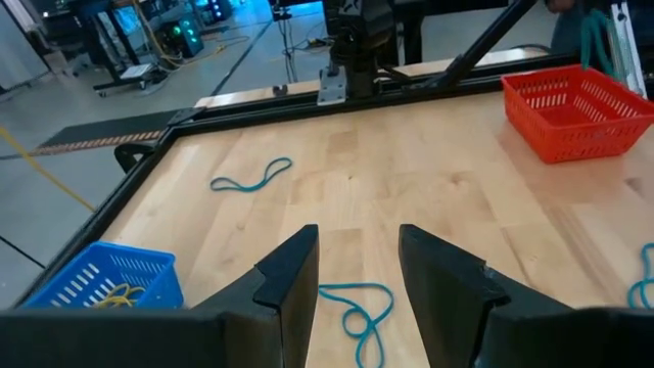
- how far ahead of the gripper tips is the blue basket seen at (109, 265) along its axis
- 195 millimeters in the pointing direction.
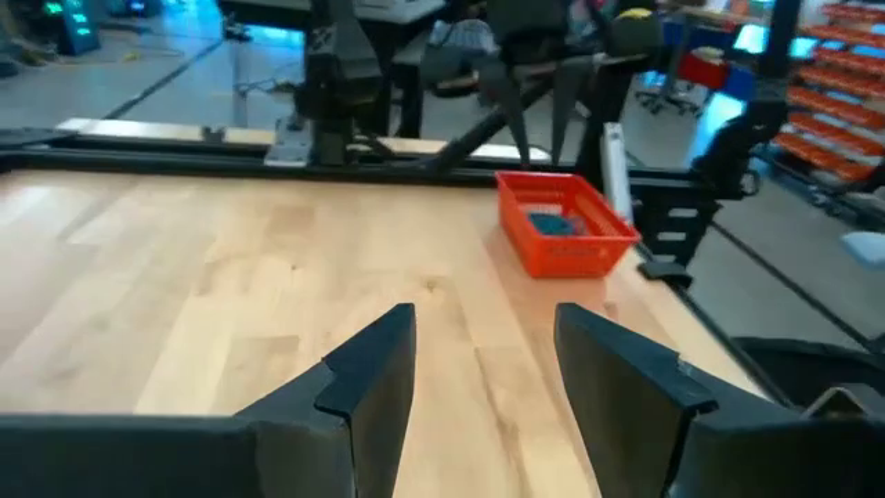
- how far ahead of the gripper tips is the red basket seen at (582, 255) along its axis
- 316 millimeters in the pointing direction.
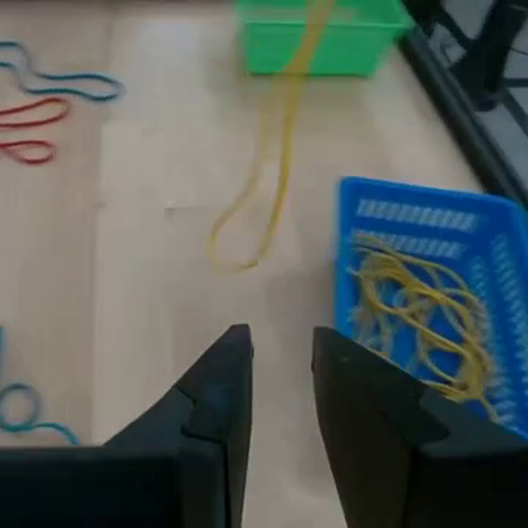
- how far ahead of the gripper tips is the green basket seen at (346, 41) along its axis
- 370 millimeters in the pointing direction.
